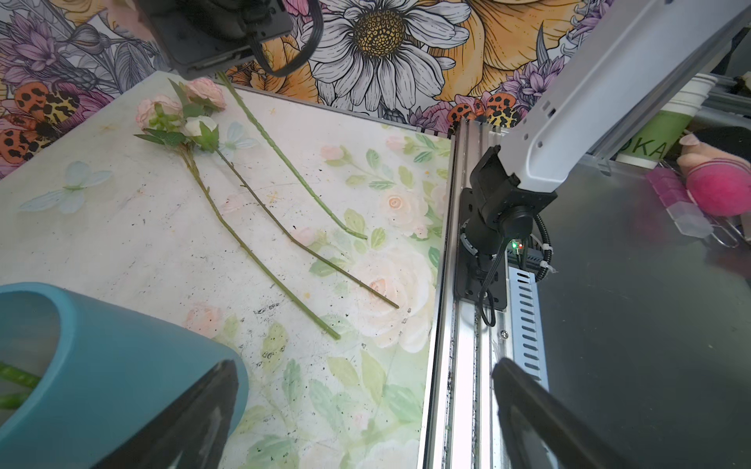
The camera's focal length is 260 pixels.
Which side of the fingers is the stem seen at (303, 183) on, and how far over? Answer: Around 11.1 cm left.
What advance is still needed to bring the fingertips level with the stem seen at (303, 183)? Answer: 38.3 cm ahead.
you're the gripper. is the blue vase less than 7 cm from your fingertips? Write 1 for yes and 0 for no. Answer: 0
